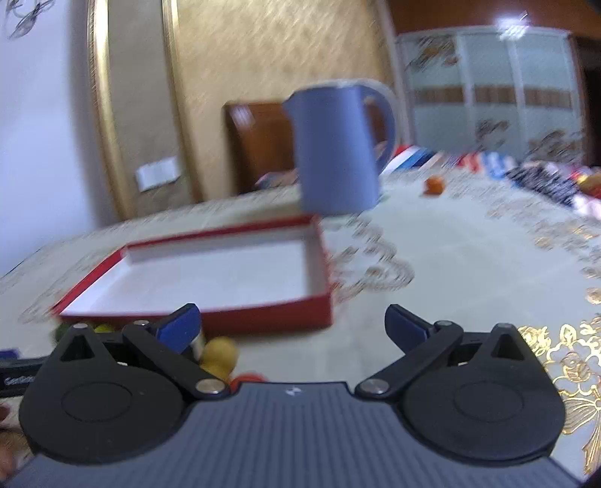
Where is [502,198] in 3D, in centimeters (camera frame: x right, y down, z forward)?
(40.7, -7.6, 42.8)

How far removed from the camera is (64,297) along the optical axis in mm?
266

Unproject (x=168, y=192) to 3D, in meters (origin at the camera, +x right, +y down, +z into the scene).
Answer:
(-0.519, -0.193, 1.091)

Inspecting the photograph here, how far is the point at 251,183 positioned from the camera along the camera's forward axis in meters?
1.334

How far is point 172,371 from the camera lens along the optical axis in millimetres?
61

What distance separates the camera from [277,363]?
0.641 feet

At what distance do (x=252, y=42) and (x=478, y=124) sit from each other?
9.219ft

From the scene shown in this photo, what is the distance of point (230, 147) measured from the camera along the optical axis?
1330 millimetres

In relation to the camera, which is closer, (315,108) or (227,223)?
(315,108)

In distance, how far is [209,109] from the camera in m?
1.210

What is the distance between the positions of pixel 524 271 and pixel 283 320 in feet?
0.851

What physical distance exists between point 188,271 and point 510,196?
0.594 metres

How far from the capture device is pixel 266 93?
4.763 feet

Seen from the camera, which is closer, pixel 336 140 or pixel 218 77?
pixel 336 140

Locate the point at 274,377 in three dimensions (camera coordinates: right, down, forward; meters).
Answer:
(-0.013, 0.100, 0.182)

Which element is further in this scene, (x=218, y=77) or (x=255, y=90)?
(x=255, y=90)

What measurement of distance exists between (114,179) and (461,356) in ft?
3.693

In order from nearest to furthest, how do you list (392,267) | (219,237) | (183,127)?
(392,267) < (219,237) < (183,127)

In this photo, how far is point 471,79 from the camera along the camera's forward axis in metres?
2.429

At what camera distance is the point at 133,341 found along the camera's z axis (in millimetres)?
72

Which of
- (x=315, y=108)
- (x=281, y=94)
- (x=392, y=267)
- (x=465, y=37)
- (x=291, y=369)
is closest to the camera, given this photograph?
(x=291, y=369)

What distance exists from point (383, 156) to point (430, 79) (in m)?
3.347

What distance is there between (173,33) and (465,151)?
3.319m
